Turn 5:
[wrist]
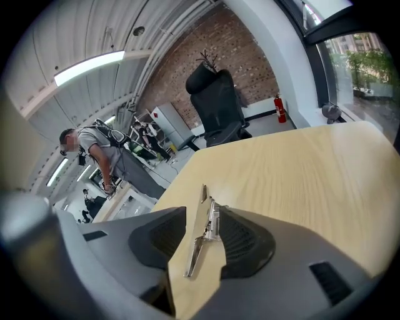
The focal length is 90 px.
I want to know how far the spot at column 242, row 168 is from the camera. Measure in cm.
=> 20.2 cm
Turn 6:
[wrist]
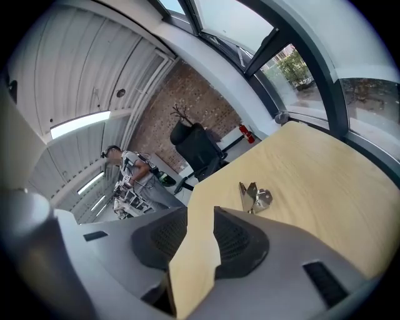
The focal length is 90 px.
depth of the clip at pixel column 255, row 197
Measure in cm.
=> 18.0 cm
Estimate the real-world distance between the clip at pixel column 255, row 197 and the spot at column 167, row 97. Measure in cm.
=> 284.6 cm
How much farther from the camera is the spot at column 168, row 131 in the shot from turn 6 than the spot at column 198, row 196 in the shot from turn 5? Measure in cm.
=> 243.4 cm
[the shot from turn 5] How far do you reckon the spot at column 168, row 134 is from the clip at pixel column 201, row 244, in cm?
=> 308.7 cm
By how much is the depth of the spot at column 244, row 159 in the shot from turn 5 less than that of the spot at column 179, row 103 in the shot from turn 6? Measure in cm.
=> 200.1 cm
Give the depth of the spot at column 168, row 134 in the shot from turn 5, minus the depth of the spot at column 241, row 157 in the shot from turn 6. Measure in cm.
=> 245.5 cm
